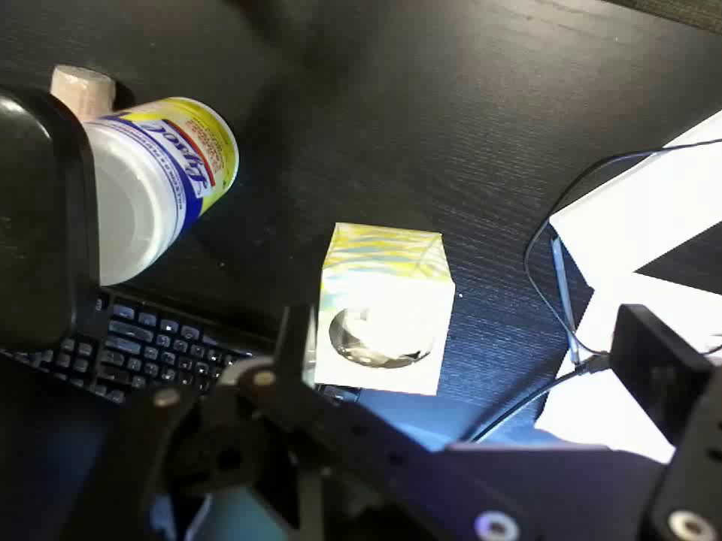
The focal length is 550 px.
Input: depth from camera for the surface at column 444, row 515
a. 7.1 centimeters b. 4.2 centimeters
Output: a
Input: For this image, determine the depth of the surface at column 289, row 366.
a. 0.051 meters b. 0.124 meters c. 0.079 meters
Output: b
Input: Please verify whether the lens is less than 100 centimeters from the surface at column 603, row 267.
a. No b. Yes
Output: b
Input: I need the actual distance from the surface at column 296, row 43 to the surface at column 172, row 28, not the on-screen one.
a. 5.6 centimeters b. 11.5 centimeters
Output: b
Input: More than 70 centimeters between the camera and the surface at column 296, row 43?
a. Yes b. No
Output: b
